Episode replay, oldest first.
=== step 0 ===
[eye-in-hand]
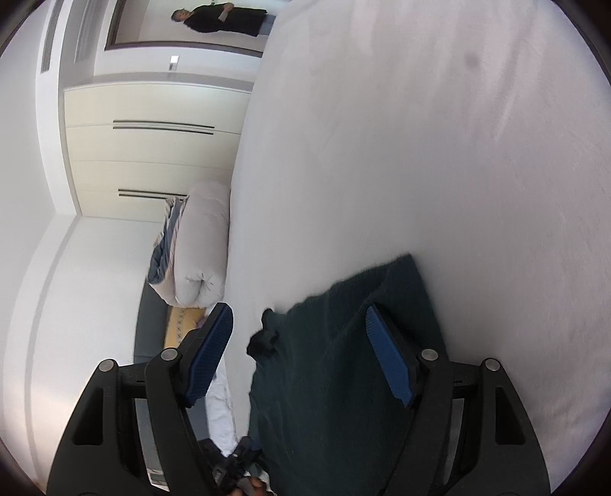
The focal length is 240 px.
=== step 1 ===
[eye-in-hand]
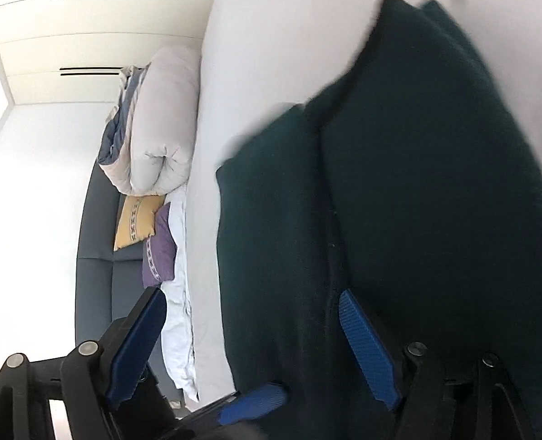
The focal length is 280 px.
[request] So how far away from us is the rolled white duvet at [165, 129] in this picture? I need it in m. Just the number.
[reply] 0.98
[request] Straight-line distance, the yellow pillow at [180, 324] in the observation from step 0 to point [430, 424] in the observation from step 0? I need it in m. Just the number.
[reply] 1.69
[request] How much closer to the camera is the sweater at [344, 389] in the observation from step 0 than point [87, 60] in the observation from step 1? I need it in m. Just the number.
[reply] 1.43
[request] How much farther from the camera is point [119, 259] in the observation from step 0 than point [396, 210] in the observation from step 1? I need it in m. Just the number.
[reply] 1.75
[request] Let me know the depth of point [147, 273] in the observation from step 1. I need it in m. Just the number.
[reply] 1.32
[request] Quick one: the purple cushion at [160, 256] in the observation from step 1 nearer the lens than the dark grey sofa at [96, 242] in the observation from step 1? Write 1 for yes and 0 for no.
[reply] 1
